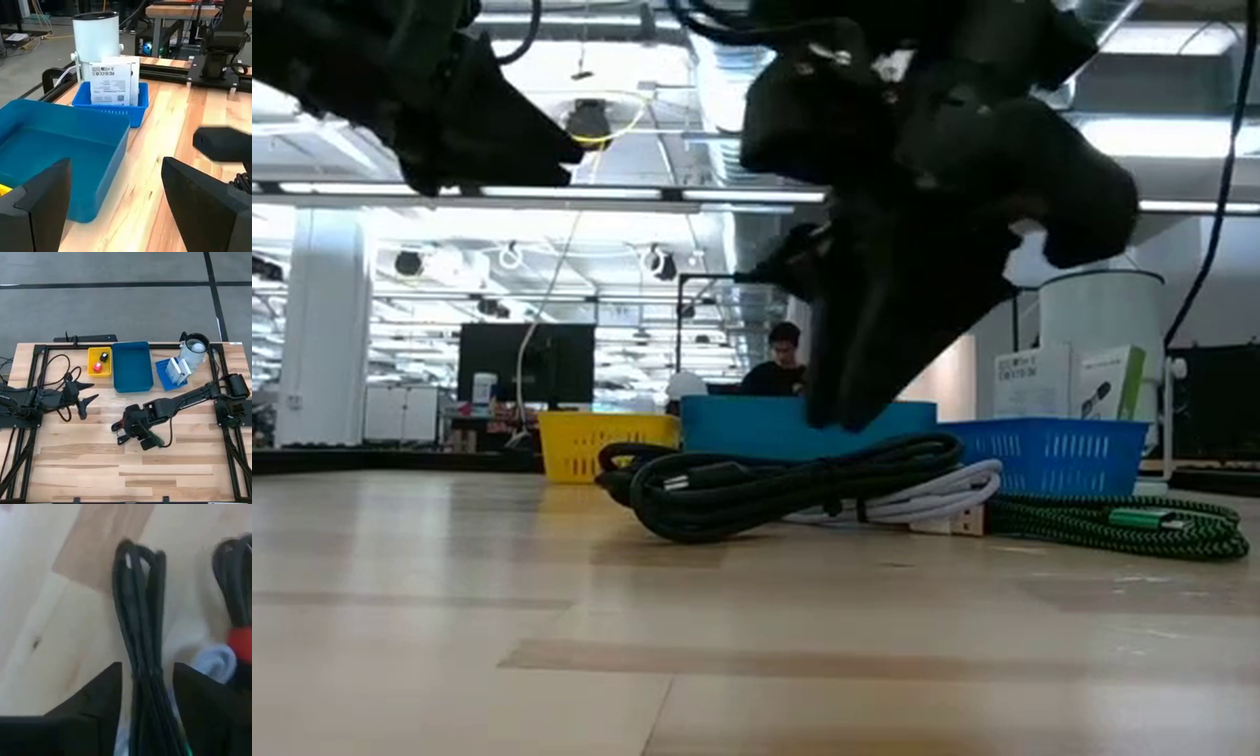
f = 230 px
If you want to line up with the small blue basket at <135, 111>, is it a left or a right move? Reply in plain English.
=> Right, I think.
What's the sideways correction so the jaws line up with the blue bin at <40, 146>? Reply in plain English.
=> I'd say 12.2 cm left.
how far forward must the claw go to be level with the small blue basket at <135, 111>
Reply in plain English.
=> Approximately 33.4 cm.
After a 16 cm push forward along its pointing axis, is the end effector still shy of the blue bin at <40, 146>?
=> yes
